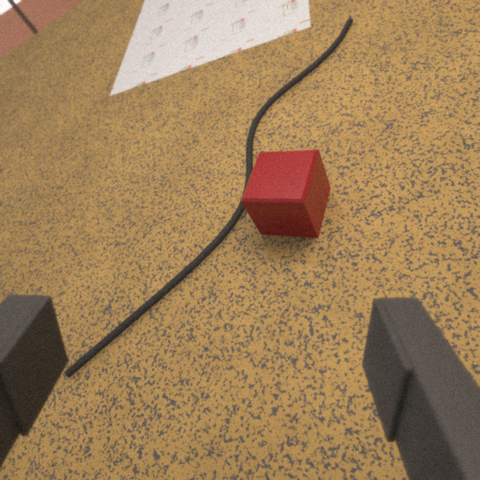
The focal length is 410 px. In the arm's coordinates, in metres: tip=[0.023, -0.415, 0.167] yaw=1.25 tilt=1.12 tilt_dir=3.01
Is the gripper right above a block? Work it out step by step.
Block: at (287, 193)
Spot straight below the gripper: (306, 412)
Error right in the picture ≈ 0.006 m (measured in the arm's xy plane; from this camera angle, the point appears left of the landing spot)
Error up in the picture ≈ 0.098 m
Picture right, in the arm's axes = (cos(yaw), sin(yaw)) = (cos(1.25), sin(1.25)) = (0.315, 0.949)
Picture up, in the arm's axes = (-sin(yaw), cos(yaw)) = (-0.949, 0.315)
Move = error right * picture right + error up * picture up = 0.006 * (0.315, 0.949) + 0.098 * (-0.949, 0.315) = (-0.091, 0.037) m
Goal = tip + move = (0.023, -0.415) + (-0.091, 0.037) = (-0.068, -0.378) m
Distance to move = sqrt((-0.091)^2 + 0.037^2) = 0.098 m
Lined up (within 0.02 m)? 0.098 >= 0.02, so no
